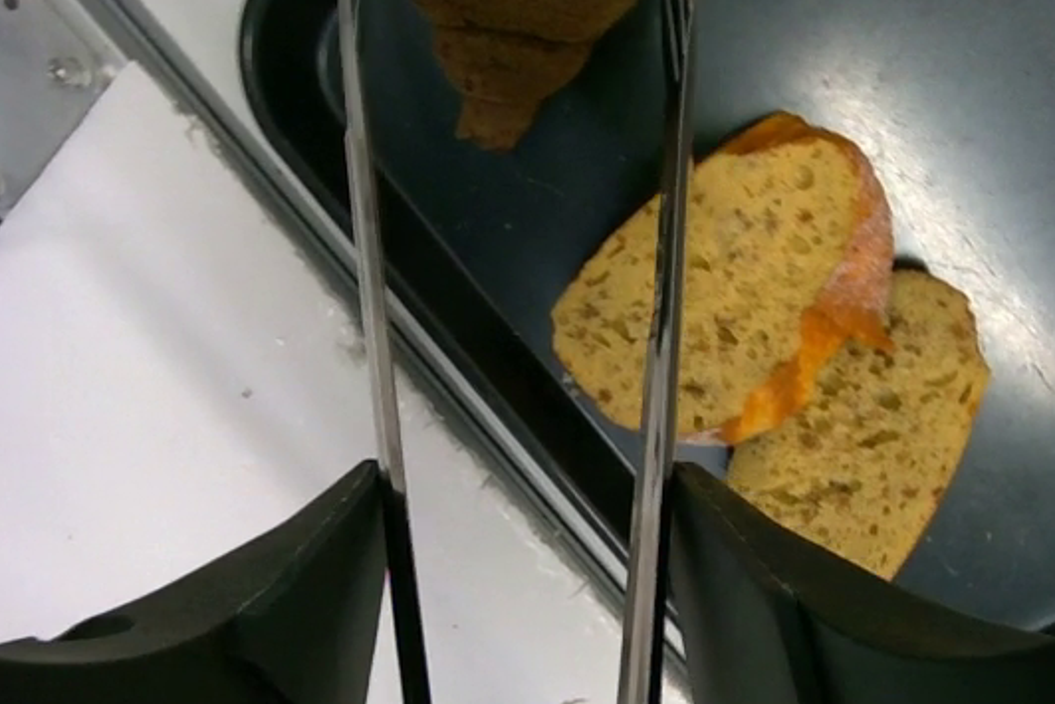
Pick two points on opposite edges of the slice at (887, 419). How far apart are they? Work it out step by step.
Real size ≈ 4.6 cm
Opposite edges: (819, 374), (956, 465)
Size in pixels = √((956 - 819)² + (465 - 374)²) = 164 px
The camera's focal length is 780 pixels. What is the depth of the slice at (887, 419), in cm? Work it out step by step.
Depth = focal length × real size / size in pixels = 780 × 4.6 / 164 = 21.9 cm
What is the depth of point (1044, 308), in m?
0.233
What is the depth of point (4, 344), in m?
0.314
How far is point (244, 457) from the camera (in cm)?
30.7
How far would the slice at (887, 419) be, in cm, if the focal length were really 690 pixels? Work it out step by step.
Depth = focal length × real size / size in pixels = 690 × 4.6 / 164 = 19.4 cm
